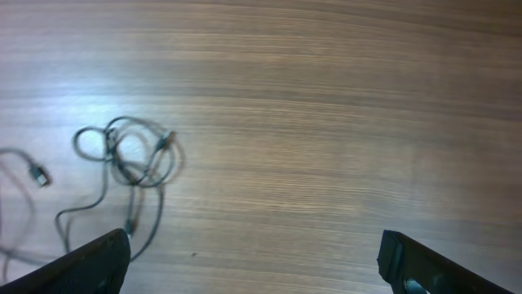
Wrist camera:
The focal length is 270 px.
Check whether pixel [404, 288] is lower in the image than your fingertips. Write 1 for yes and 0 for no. 1
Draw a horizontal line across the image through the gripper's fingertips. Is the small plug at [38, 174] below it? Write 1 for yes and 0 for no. 0
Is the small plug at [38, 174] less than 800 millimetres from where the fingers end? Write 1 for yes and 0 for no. 1
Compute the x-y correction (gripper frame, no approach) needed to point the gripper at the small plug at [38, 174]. 308 millimetres left, 116 millimetres down
